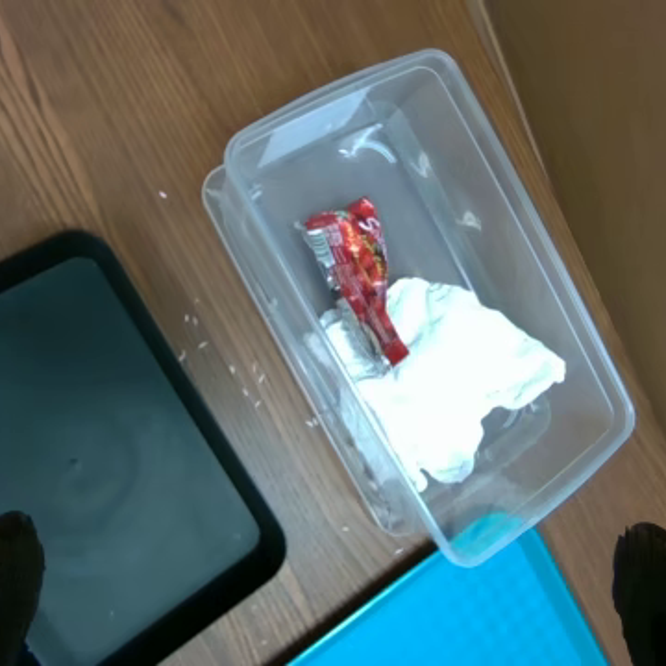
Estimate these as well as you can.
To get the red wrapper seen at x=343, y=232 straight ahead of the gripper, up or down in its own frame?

down

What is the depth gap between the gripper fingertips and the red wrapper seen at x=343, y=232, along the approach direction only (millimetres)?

387

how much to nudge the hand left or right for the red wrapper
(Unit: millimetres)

8 right

